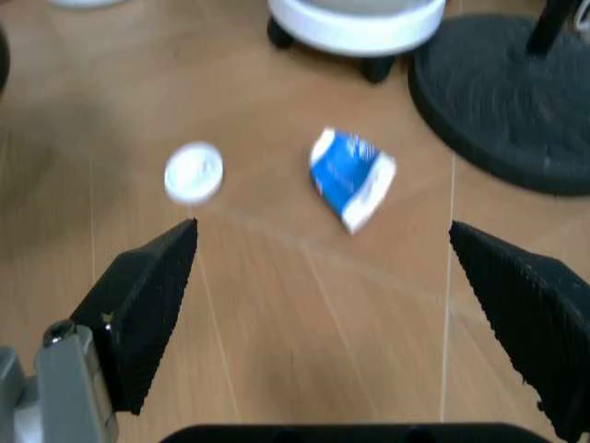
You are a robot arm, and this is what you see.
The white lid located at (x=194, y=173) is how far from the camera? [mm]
Depth: 482 millimetres.
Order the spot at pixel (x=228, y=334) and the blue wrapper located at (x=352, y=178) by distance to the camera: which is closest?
The nearer one is the spot at pixel (x=228, y=334).
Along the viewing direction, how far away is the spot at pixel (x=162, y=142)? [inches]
About 21 inches from the camera.
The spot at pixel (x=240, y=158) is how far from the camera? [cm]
Around 52 centimetres.
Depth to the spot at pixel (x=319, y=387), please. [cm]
34 centimetres or so.
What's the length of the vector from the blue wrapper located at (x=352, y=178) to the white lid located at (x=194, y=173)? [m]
It comes to 0.25 metres.
